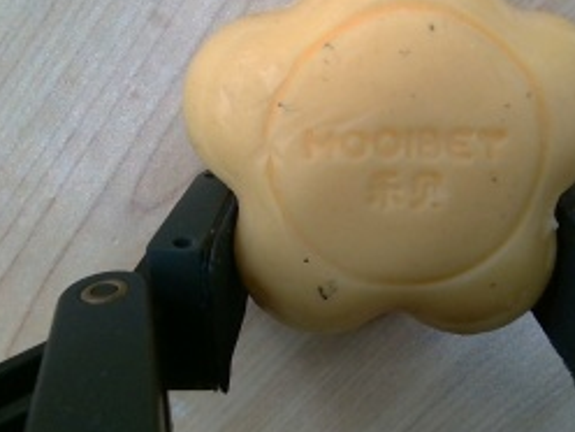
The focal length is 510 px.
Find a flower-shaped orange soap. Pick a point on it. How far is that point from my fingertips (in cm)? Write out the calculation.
Where the fingertips would meet: pixel (376, 202), depth ≈ 11.2 cm
Flower-shaped orange soap: pixel (402, 105), depth ≈ 5.8 cm
Ahead = object depth − fingertip depth = 5.8 − 11.2 = -5.4 cm
Right of the fingertips ≈ -0.2 cm
Down from the fingertips ≈ -1.2 cm
Distance = √(ahead² + right² + down²) = √((-5.4)² + (-0.2)² + (-1.2)²) = 5.5 cm
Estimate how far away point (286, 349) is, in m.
0.114
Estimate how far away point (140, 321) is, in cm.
6.2
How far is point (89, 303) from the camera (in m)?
0.065
